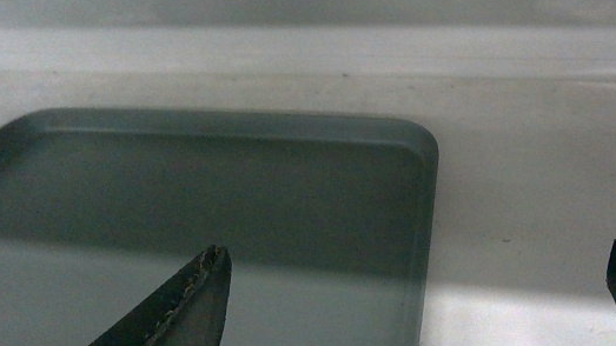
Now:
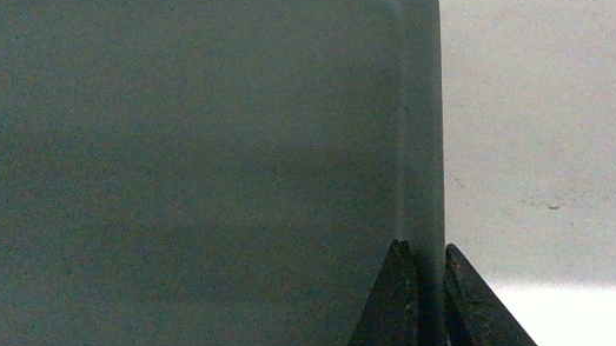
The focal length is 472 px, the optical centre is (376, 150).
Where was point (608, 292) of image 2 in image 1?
[537, 300]
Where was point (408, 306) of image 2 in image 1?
on the gripper
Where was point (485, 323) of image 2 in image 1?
on the gripper
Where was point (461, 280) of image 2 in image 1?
on the gripper
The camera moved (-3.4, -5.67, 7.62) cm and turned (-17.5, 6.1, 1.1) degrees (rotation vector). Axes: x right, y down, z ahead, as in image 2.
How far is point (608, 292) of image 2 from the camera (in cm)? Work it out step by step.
In image 1: (537, 300)
Lens distortion: small
With the camera's turn undone = (537, 300) rotated by (17.5, -6.1, -1.1) degrees = (478, 147)
Parallax in y = 147 − 292 = -145 px
Pixels from centre = 147 − 150 = -3 px
Depth = (focal length × move down − pixels from centre × move ahead) / parallax = (472 × (-5.67) − (-3) × 7.62) / (-145) = (-2676.24 − (-22.86)) / (-145) = -2653.38 / (-145) = 18.3 cm
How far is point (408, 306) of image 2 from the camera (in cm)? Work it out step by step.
In image 1: it moves with the camera, so can't triangulate
Depth ≈ 7.8 cm
